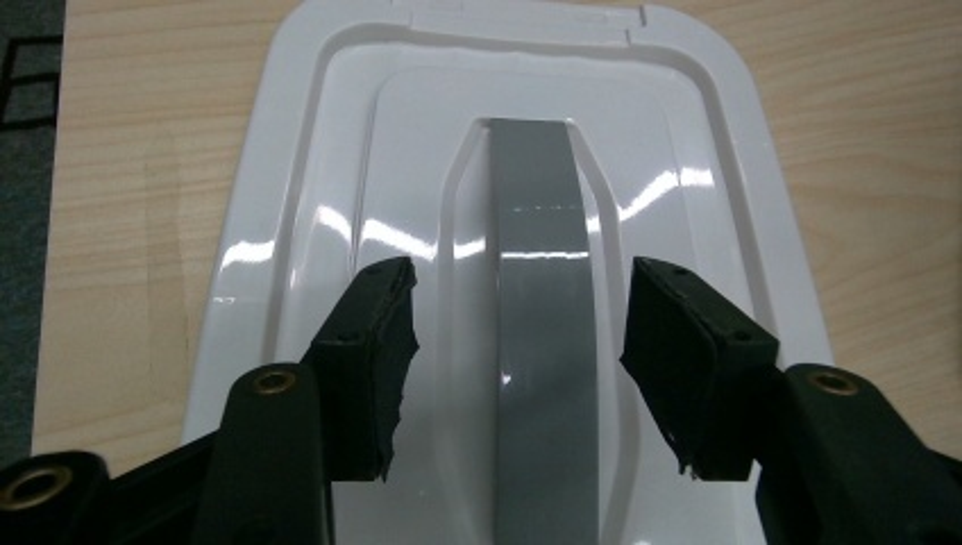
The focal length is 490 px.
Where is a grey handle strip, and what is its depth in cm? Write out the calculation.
Pixel: (545, 496)
Endpoints: (500, 333), (593, 332)
Span in the image = sqrt((593 - 500)^2 + (333 - 332)^2) = 93 px
True span ≈ 2.4 cm
Depth = focal length * true span / span in the image = 490 * 2.4 / 93 = 12.6 cm
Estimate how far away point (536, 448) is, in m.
0.117
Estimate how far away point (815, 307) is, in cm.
15.3
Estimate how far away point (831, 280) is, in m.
0.161
